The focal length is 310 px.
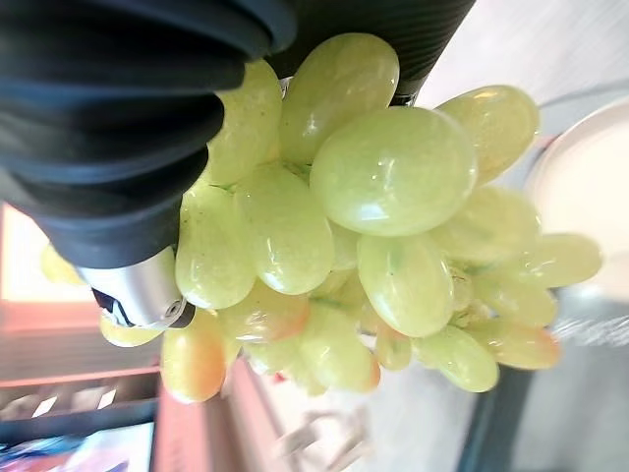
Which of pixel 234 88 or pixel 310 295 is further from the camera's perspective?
pixel 310 295

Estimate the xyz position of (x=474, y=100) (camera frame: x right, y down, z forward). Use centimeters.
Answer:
(4.0, -3.6, 7.3)

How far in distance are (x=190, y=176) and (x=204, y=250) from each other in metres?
0.02

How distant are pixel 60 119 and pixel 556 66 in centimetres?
101.0

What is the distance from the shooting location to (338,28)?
7.1 centimetres

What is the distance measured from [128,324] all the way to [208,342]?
32 mm

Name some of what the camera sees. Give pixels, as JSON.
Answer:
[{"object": "plate", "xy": [590, 186]}, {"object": "grapes", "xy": [364, 225]}]

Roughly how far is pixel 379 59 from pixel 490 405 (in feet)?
1.76

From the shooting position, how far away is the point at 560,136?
1.167 feet

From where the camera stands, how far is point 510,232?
3.21 inches

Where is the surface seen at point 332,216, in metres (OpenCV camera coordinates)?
(0.007, -0.009, 0.075)

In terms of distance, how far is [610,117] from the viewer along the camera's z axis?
32.1cm

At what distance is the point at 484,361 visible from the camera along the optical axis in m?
0.11

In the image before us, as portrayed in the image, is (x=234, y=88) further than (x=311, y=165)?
No

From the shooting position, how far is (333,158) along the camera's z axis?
0.07 metres

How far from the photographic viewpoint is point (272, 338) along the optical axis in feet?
0.33

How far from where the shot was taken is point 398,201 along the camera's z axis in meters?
0.06
